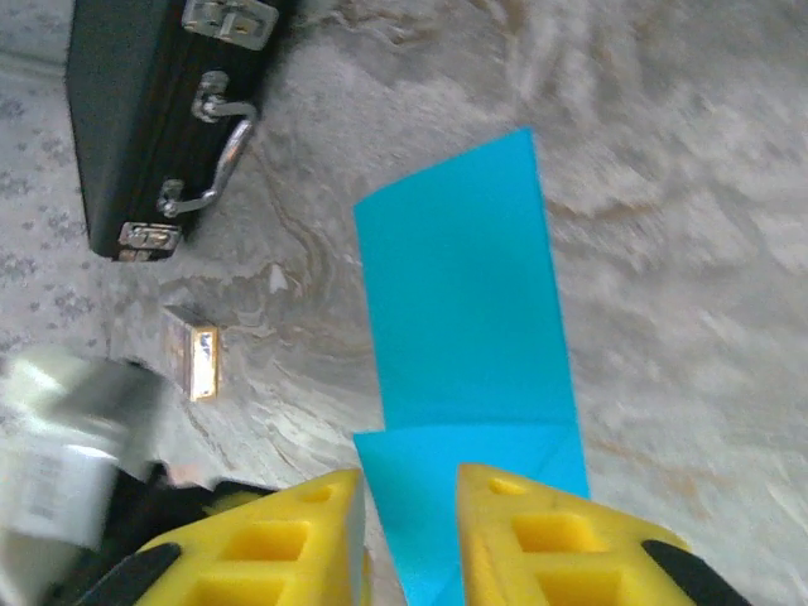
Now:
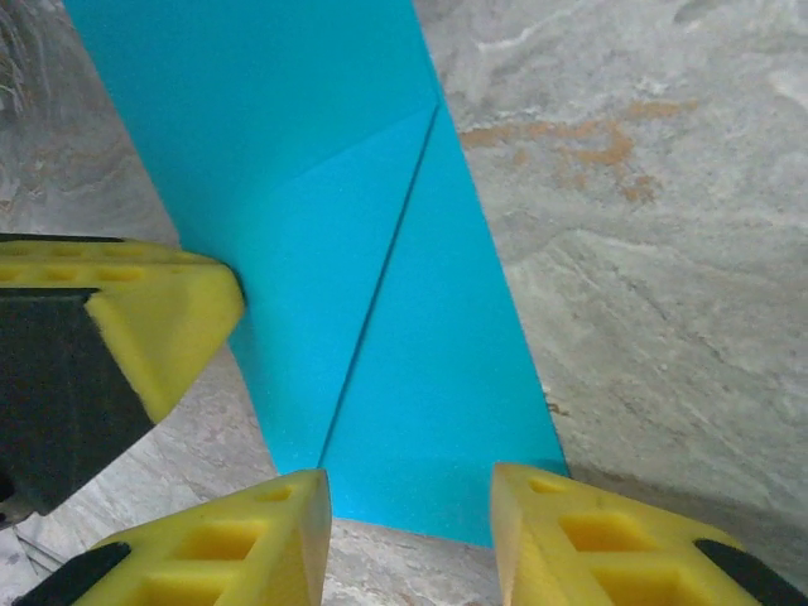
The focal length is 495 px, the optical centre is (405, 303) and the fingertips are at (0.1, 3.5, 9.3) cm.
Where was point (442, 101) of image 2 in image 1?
[576, 425]
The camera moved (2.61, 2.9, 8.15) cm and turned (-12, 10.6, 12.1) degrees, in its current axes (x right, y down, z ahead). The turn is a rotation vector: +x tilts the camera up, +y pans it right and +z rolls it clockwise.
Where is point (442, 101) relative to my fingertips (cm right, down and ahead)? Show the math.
Match in image 1: (576, 425)
Lens distortion: small
With the camera's turn undone = (576, 425) rotated by (12, -10.6, -12.1) degrees = (486, 290)
Shift in y = 290 - 101 = 189 px
Pixels from centre = 290 - 303 = -13 px
Depth = (focal length * move down - pixels from centre * move ahead) / shift = (495 * 2.9 - (-13) * 8.15) / 189 = (1435.5 - (-105.95)) / 189 = 1541.45 / 189 = 8.2 cm
Right of the camera = (x - centre x) * depth / focal length = (442 - 405) * 8.2 / 495 = 0.6 cm
Down from the camera = (y - centre y) * depth / focal length = (101 - 303) * 8.2 / 495 = -3.3 cm
From the fingertips = (right, down, depth) - fingertips = (0.6, -3.3, 8.2) - (0.1, 3.5, 9.3) = (0.5, -6.8, -1.1) cm
Between the fingers? no
